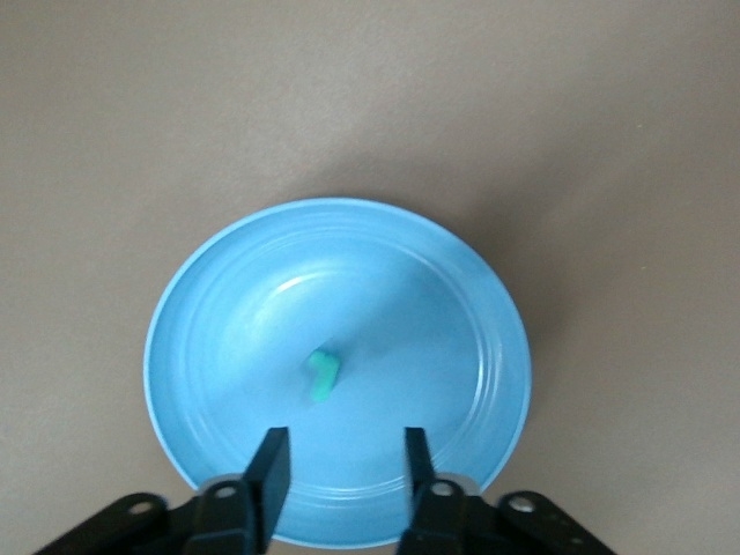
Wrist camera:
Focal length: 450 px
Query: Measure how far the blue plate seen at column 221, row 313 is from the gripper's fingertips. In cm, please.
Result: From the fingertips, the distance to the blue plate seen at column 221, row 313 comes to 10.7 cm.
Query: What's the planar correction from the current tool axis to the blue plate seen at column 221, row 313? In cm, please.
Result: The in-plane displacement from the gripper axis to the blue plate seen at column 221, row 313 amounts to 6.9 cm to the left and 4.0 cm up.
